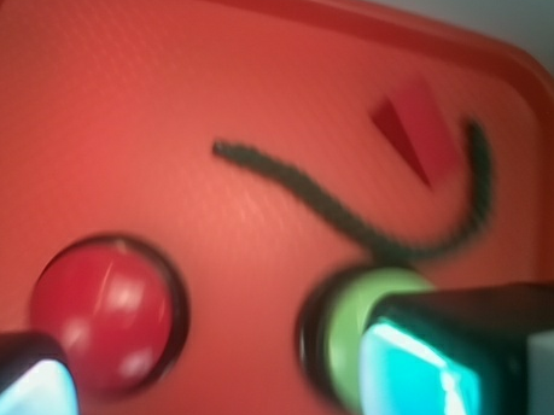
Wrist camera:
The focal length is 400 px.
| depth to the spot at 500,214 | 28.3 centimeters |
| farther one between the spot at 64,150 and the spot at 454,193 | the spot at 454,193 |
| camera-to-spot at 174,130 distance | 25.0 centimeters |
